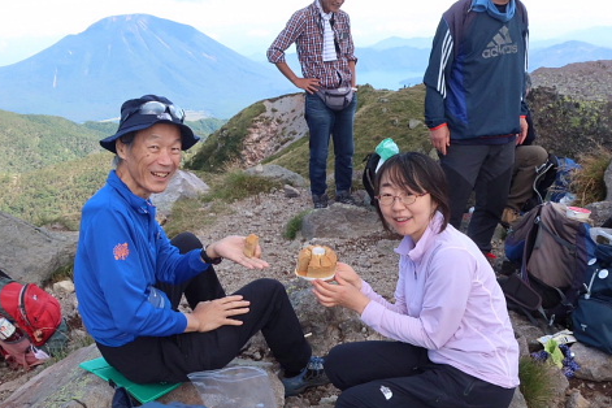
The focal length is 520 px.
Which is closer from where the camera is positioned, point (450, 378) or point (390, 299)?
point (450, 378)

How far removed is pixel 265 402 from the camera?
397 cm

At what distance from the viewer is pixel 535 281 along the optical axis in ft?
18.5

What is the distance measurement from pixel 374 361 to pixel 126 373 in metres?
1.80

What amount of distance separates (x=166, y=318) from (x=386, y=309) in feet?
4.87

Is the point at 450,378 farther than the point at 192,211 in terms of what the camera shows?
No

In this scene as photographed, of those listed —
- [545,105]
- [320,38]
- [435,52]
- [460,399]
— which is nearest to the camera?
[460,399]

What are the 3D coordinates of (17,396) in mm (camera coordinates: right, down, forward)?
(-2454, 1641, 4381)

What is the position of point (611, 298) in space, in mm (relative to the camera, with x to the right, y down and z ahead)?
(2939, 909, 5046)

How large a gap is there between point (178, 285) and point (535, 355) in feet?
11.3

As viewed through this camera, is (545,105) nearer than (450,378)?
No

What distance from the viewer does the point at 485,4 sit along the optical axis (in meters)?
5.60

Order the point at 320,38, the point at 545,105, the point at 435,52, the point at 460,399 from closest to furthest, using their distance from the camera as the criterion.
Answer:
1. the point at 460,399
2. the point at 435,52
3. the point at 320,38
4. the point at 545,105

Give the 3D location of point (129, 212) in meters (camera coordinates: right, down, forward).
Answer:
(-1.22, 0.06, 3.59)

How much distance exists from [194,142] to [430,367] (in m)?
2.36

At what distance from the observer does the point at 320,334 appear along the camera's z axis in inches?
205

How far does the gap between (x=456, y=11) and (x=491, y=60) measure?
656 mm

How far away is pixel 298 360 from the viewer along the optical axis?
173 inches

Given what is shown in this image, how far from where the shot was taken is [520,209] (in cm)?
857

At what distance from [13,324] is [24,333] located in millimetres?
157

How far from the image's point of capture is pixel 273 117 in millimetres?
42791

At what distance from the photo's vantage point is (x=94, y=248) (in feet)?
11.1

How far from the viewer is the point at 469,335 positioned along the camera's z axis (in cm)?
331
